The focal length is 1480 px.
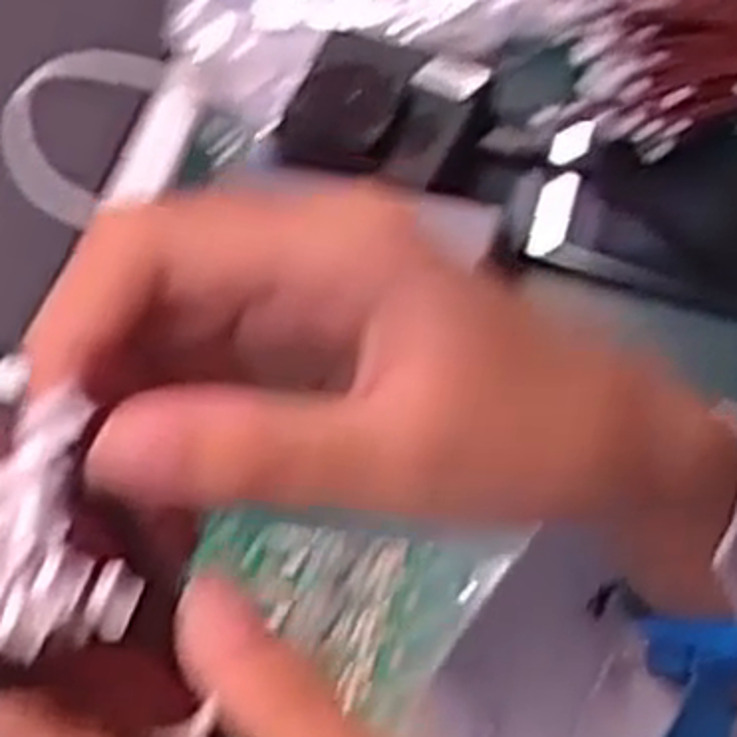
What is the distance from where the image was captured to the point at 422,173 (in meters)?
0.620

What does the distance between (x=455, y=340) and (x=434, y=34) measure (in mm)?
440

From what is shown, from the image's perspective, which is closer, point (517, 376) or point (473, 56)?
point (517, 376)

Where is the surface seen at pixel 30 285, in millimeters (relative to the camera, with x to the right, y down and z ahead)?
(-249, -62, 1109)

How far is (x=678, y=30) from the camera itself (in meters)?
0.608

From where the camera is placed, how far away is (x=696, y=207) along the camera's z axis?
607 mm

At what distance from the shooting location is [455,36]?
2.214 feet

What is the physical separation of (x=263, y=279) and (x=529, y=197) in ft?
1.230

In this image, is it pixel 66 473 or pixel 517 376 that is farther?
pixel 517 376

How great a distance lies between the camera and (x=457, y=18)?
68.1cm

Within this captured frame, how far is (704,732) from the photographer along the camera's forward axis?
0.361 metres

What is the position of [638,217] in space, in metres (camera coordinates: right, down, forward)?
(0.109, -0.061, 0.597)

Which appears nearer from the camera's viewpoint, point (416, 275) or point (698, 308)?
point (416, 275)

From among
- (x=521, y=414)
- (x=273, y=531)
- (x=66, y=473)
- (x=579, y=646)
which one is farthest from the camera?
(x=273, y=531)

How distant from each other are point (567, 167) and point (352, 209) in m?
0.370

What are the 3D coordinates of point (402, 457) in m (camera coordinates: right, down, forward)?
(0.006, 0.016, 0.258)

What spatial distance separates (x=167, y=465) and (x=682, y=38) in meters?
0.421

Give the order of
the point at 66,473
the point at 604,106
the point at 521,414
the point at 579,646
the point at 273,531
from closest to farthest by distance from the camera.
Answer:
the point at 66,473 → the point at 521,414 → the point at 579,646 → the point at 273,531 → the point at 604,106

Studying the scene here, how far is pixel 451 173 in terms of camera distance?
625 millimetres

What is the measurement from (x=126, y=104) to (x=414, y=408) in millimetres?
408

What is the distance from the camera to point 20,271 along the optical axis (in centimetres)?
110.4

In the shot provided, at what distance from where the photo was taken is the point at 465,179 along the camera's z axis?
62.5 cm

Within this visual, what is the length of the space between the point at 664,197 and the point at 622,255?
4.8cm
